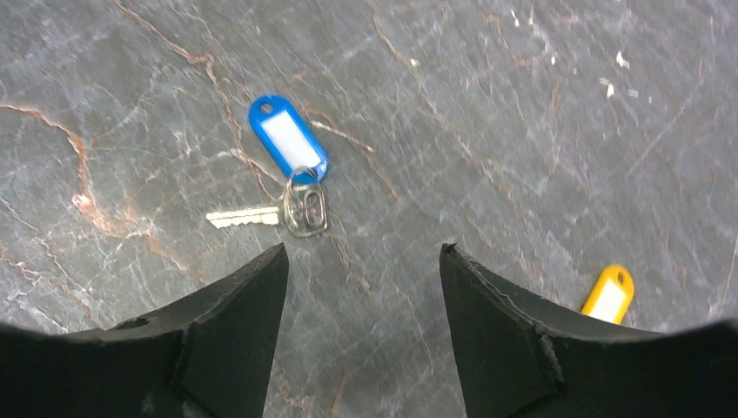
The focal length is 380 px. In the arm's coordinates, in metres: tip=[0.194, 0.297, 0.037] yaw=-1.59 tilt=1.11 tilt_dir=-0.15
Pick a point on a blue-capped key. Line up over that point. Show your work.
Blue-capped key: pixel (280, 128)
Spot straight below the gripper: (349, 258)
Error right in the image ≈ -0.033 m
Error up in the image ≈ 0.058 m
Image right, in the arm's axes = (cos(yaw), sin(yaw)) = (cos(-1.59), sin(-1.59)) = (-0.019, -1.000)
Image up, in the arm's axes = (-sin(yaw), cos(yaw)) = (1.000, -0.019)
Move = error right × image right + error up × image up = -0.033 × (-0.019, -1.000) + 0.058 × (1.000, -0.019) = (0.059, 0.032) m
New position = tip + move = (0.194, 0.297) + (0.059, 0.032) = (0.253, 0.329) m
Distance to move = √(0.059² + 0.032²) = 0.067 m
Already lined up (within 0.02 m)? 0.067 ≥ 0.02, so no
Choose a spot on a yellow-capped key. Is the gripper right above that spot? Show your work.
Yellow-capped key: pixel (611, 296)
Spot straight below the gripper: (349, 258)
Error right in the image ≈ 0.140 m
Error up in the image ≈ -0.019 m
Image right, in the arm's axes = (cos(yaw), sin(yaw)) = (cos(-1.59), sin(-1.59)) = (-0.019, -1.000)
Image up, in the arm's axes = (-sin(yaw), cos(yaw)) = (1.000, -0.019)
Move = error right × image right + error up × image up = 0.140 × (-0.019, -1.000) + (-0.019) × (1.000, -0.019) = (-0.022, -0.140) m
New position = tip + move = (0.194, 0.297) + (-0.022, -0.140) = (0.172, 0.157) m
Distance to move = √((-0.022)² + (-0.140)²) = 0.142 m
Lined up (within 0.02 m)? 0.142 ≥ 0.02, so no
